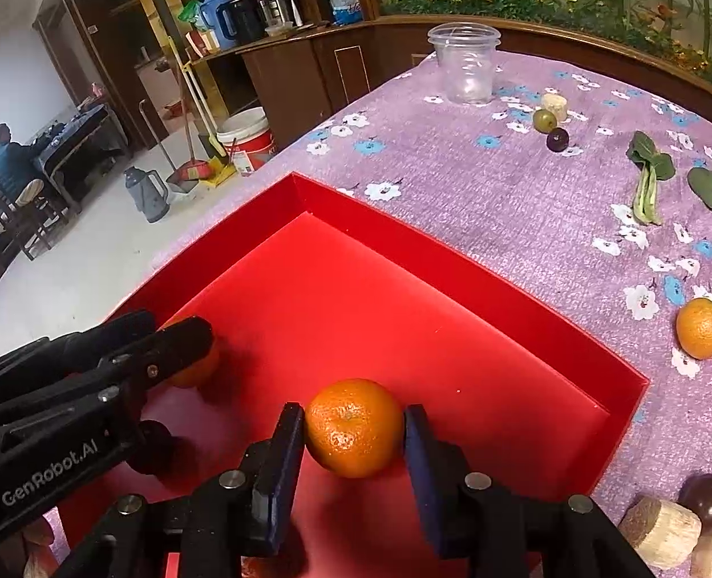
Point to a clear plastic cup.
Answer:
(465, 64)

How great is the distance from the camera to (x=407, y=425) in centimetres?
10.6

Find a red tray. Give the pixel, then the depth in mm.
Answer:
(470,283), 160 mm

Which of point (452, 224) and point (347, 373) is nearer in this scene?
point (347, 373)

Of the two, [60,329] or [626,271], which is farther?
[60,329]

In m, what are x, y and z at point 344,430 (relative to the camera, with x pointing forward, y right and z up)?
(0.100, -0.003, -0.043)

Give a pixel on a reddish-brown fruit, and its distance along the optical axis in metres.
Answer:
(263, 572), 0.093 metres

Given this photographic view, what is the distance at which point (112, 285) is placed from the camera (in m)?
1.57

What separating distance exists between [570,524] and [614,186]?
0.856ft

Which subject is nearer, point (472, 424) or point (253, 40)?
point (472, 424)

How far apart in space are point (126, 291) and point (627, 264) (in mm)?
1873

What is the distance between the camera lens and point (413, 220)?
0.731 ft

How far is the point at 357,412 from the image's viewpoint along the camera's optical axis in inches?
4.04

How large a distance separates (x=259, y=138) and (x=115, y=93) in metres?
2.26

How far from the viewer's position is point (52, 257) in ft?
6.93

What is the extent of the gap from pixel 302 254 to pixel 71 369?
0.15 metres

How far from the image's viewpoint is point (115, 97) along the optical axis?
7.987 feet

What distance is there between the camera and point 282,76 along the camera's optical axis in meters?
1.29

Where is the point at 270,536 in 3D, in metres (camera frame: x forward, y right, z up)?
(0.059, -0.018, -0.052)

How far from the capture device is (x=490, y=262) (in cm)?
18.8
